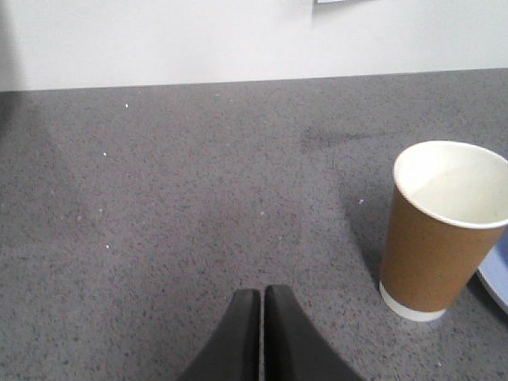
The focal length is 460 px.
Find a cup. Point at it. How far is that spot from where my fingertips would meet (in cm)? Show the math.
Where the fingertips would meet: at (260, 315), depth ≈ 12.0 cm
Cup: at (445, 232), depth ≈ 29.6 cm
Forward = object depth - fingertip depth = 29.6 - 12.0 = 17.6 cm
Right of the fingertips ≈ 11.9 cm
Down from the fingertips ≈ -1.0 cm
Total distance = sqrt(forward^2 + right^2 + down^2) = sqrt(17.6^2 + 11.9^2 + (-1.0)^2) = 21.3 cm
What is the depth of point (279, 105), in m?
0.626
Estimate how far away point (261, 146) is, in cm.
55.8
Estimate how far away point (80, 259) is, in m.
0.426
